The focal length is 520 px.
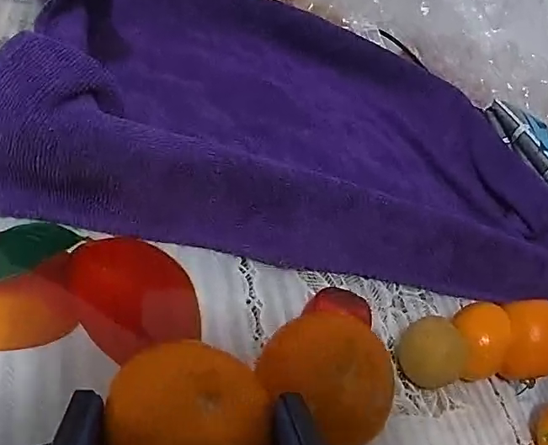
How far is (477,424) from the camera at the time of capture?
0.19 m

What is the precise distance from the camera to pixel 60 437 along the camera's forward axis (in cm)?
8.8

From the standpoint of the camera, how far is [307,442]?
9.4 centimetres

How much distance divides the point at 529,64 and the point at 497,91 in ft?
0.41

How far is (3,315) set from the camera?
0.12 metres

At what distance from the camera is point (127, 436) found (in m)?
0.10

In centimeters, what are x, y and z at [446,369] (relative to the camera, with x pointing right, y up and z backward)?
(6.6, -5.3, -18.1)

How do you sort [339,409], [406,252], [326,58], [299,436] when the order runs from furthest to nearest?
[326,58] → [406,252] → [339,409] → [299,436]

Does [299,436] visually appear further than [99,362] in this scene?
No

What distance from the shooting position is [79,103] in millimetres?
140

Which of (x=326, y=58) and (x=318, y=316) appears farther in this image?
(x=326, y=58)

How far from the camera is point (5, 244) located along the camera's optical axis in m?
0.14

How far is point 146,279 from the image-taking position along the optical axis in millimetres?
158

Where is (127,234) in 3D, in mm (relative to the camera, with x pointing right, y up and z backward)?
(-48, -4, -165)

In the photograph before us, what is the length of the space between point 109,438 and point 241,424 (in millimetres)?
29

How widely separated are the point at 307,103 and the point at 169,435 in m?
0.25

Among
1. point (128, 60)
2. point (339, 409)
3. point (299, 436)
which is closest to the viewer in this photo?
point (299, 436)

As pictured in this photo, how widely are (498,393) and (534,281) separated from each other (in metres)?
0.08

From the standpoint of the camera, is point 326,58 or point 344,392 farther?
point 326,58

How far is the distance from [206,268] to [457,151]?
289 millimetres

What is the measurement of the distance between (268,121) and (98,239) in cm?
13.4

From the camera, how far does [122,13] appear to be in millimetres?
276

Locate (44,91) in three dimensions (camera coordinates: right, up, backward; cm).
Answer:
(-6.3, 3.9, -13.3)
